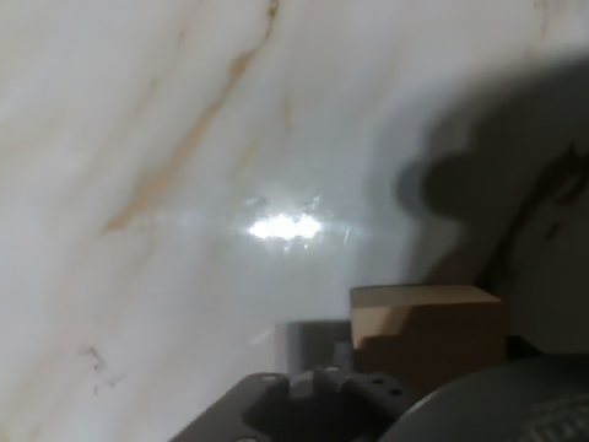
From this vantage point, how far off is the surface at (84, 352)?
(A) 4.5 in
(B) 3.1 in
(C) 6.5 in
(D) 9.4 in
D

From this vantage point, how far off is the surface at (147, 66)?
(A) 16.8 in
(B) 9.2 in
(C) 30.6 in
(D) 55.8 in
B

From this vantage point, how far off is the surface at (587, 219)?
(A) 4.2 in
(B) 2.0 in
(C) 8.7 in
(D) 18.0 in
C

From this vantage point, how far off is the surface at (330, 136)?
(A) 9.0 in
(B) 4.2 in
A

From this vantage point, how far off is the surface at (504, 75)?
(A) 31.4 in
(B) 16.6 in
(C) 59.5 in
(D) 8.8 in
D

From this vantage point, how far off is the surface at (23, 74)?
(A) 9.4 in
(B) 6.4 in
A

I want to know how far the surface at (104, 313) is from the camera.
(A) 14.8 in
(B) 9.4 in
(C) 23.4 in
B

